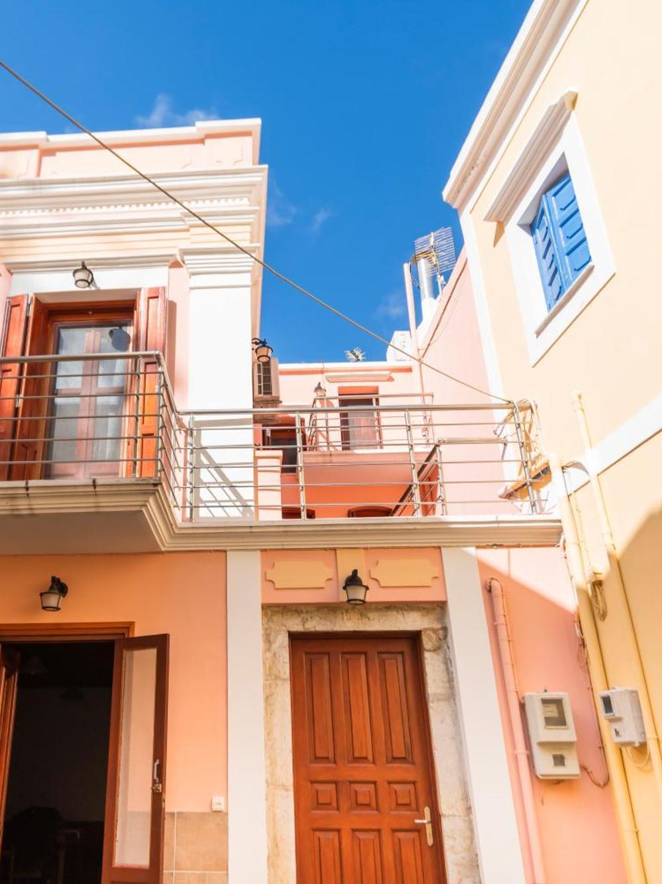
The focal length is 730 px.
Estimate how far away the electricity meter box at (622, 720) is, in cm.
472.3
